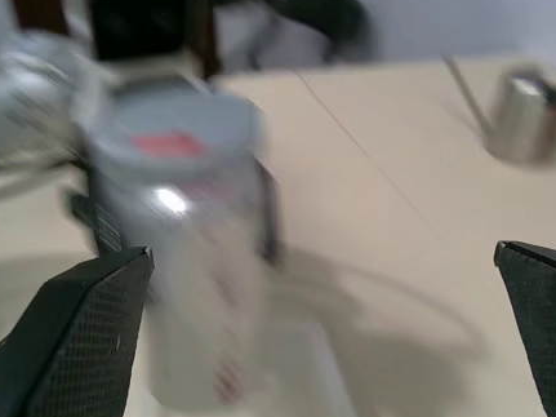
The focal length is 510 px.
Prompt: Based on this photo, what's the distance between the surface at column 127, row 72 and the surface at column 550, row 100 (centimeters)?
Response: 43.6 cm

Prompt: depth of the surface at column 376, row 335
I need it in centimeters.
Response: 33.0 cm

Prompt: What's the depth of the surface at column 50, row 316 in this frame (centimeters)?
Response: 6.8 cm

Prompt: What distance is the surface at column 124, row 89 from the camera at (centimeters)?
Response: 19.7 cm

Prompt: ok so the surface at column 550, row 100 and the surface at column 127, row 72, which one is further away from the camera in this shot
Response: the surface at column 550, row 100

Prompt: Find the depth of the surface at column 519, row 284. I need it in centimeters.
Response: 9.3 cm

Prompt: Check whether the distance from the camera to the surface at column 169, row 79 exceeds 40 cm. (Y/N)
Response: N

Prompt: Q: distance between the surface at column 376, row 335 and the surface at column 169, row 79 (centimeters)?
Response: 21.4 cm

